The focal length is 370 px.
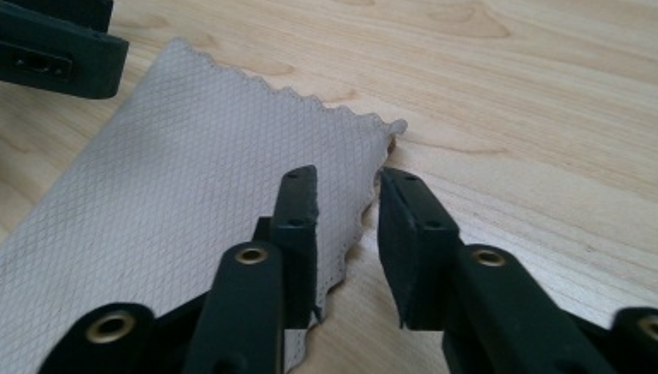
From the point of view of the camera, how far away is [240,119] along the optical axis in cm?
16.3

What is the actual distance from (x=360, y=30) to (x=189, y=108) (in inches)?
3.56

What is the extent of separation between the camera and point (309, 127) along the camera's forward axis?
15.7 cm

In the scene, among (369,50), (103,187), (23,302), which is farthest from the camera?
(369,50)

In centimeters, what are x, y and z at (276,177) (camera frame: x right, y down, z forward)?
(-2.1, -0.4, 14.7)

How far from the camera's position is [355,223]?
0.436ft

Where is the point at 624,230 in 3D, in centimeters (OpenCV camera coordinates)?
(9.7, 1.4, 12.5)

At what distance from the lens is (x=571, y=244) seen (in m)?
0.124

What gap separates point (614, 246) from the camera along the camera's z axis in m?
0.123

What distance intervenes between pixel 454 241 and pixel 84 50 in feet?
0.429

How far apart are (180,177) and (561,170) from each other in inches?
5.76

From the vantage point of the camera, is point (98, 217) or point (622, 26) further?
point (622, 26)

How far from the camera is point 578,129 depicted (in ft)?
0.475

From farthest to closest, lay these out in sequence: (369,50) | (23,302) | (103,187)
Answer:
1. (369,50)
2. (103,187)
3. (23,302)

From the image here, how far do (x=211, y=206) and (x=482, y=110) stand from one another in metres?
0.115

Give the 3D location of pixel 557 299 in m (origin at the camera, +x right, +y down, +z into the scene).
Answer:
(0.071, 0.035, 0.117)

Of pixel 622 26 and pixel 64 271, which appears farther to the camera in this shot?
pixel 622 26

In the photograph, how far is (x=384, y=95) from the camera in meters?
0.162

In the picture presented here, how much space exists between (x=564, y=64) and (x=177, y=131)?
17.0 centimetres

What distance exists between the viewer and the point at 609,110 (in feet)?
0.483

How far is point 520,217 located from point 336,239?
64 mm

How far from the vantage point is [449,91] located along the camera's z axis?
15.9 centimetres

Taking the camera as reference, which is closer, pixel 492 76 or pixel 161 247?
pixel 161 247
